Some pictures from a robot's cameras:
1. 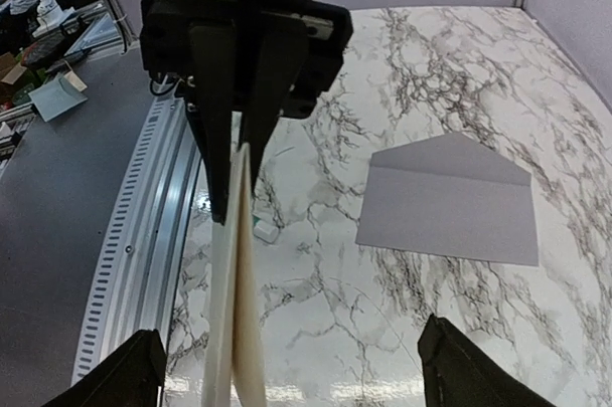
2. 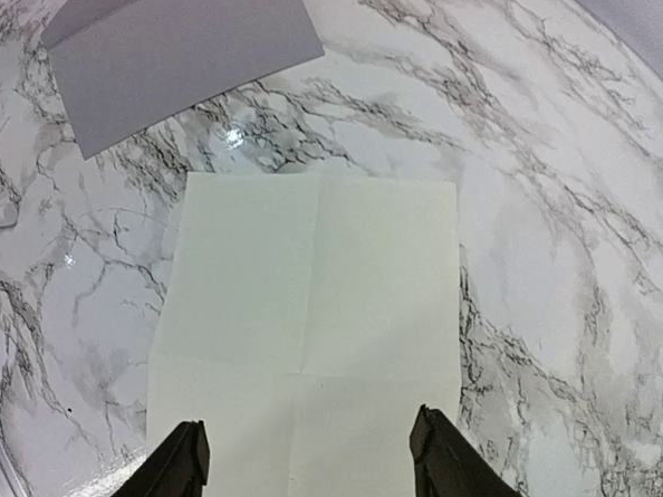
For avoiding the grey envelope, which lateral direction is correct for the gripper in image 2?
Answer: right
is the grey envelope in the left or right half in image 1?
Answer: right
